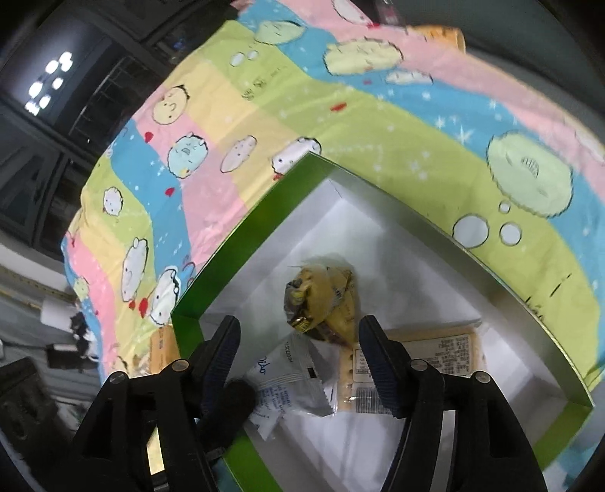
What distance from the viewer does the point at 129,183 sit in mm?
441

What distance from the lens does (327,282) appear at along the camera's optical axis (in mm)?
160

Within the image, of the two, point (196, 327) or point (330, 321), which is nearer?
point (330, 321)

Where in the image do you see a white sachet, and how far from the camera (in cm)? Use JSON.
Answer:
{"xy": [291, 382], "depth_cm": 14.5}

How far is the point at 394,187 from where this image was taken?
0.672ft

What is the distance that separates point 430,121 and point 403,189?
4.37 inches

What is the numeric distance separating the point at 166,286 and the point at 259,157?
0.858 ft

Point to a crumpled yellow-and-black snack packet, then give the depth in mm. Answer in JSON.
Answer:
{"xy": [324, 302], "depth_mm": 156}

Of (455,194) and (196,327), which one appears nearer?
(455,194)

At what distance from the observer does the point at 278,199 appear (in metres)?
0.189

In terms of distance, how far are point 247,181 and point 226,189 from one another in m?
0.045

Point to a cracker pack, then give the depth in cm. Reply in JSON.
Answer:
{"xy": [446, 354], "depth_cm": 11.9}

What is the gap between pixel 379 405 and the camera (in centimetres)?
12.9

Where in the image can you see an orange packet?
[442, 34]

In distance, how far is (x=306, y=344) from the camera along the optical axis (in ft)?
0.579

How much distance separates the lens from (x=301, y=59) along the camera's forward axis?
34.3cm

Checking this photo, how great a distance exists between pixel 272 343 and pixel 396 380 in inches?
6.27

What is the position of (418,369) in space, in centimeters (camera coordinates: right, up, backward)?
(4.3, -4.0, -7.0)

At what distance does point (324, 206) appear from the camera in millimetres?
220

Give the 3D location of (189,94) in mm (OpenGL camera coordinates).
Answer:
(-250, 369, -384)

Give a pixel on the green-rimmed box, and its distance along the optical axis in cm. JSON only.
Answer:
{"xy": [242, 242], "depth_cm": 19.7}

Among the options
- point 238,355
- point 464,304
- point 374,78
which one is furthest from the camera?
point 374,78
